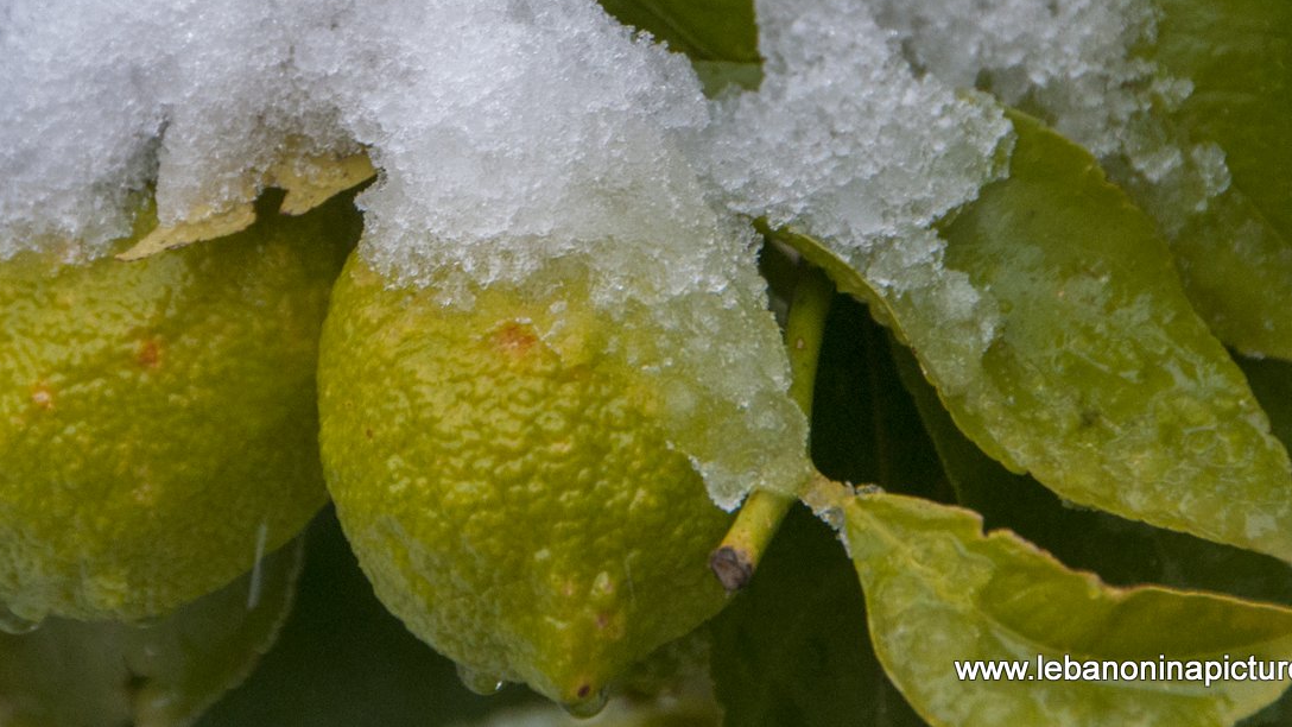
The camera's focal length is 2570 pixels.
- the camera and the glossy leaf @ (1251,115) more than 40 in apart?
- no
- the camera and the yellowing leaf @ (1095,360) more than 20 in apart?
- no
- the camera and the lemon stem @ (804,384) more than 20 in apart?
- no
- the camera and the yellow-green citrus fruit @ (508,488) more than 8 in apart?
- yes
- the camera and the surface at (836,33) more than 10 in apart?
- yes
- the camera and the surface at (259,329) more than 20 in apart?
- no
